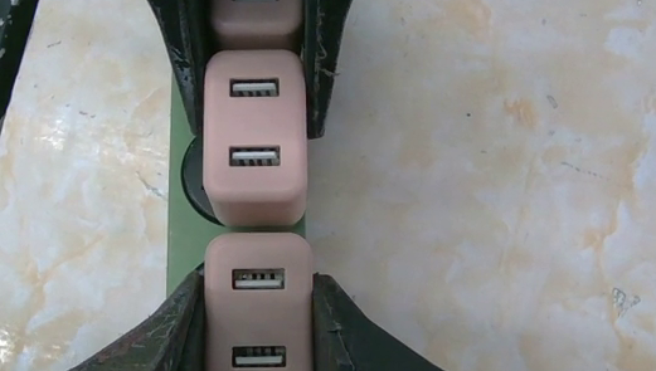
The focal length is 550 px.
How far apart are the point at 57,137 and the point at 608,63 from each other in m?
0.23

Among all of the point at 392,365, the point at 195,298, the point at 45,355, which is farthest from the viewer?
the point at 45,355

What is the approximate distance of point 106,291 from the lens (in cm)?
20.9

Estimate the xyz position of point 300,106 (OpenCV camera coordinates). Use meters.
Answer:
(-0.007, -0.019, 0.135)

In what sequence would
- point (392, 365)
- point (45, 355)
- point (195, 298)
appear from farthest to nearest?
point (45, 355) > point (195, 298) > point (392, 365)

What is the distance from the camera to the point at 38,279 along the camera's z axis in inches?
8.15

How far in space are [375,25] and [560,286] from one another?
133mm

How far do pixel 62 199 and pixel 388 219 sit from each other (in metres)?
0.13

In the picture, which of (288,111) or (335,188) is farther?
(335,188)

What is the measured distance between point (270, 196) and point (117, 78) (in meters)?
0.13

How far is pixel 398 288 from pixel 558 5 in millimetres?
140

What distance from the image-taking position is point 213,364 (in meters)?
0.12

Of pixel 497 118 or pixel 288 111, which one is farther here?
pixel 497 118

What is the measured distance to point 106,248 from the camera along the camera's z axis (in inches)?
8.33

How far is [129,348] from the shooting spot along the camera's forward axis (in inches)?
3.50

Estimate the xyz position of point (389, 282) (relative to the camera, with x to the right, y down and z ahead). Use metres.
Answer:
(0.024, 0.040, 0.223)

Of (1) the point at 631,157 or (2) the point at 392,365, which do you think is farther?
(1) the point at 631,157

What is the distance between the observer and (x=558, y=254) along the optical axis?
0.23 metres

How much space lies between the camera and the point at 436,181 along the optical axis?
0.23 m

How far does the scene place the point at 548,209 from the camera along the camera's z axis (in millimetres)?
234

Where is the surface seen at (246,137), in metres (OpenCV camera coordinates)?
(-0.020, -0.011, 0.130)

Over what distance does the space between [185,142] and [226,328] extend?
10.0 centimetres

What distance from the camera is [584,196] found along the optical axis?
236 mm
